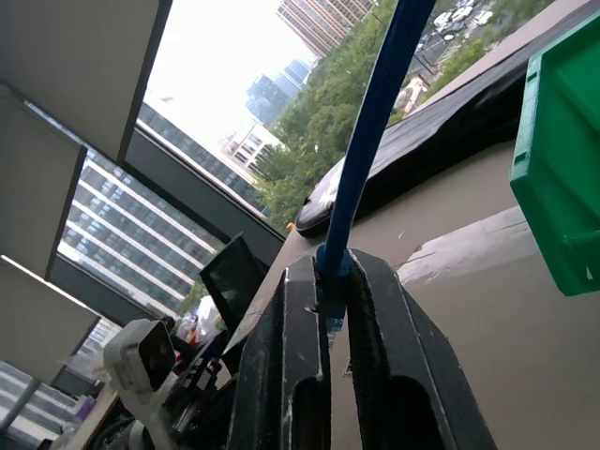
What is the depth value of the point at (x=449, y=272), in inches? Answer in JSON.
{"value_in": 12.2}

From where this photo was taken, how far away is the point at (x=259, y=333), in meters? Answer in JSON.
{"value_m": 0.070}

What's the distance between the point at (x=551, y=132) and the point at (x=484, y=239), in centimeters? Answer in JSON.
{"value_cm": 11.8}

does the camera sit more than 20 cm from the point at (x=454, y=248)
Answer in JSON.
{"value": true}

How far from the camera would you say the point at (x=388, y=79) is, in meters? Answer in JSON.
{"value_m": 0.065}

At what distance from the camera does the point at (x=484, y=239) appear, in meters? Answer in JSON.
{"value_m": 0.300}

